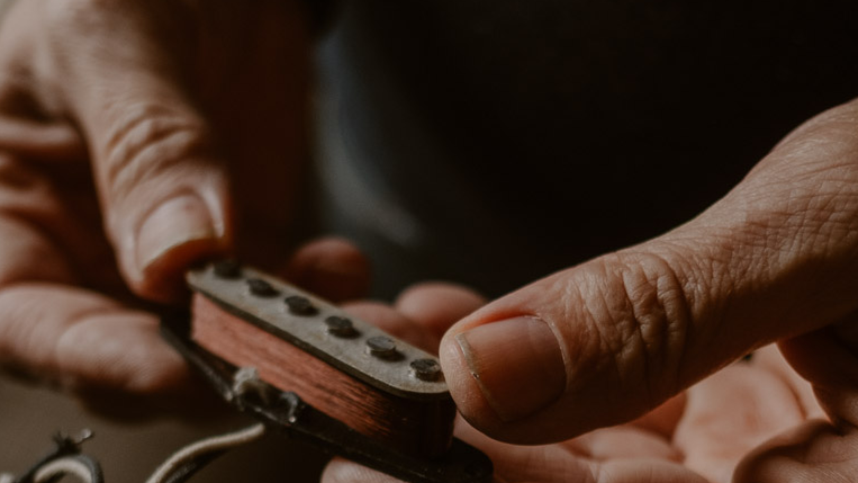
Q: Estimate the distance from the camera to the pickup bobbin.
[A] 456 millimeters
[B] 215 millimeters
A: B
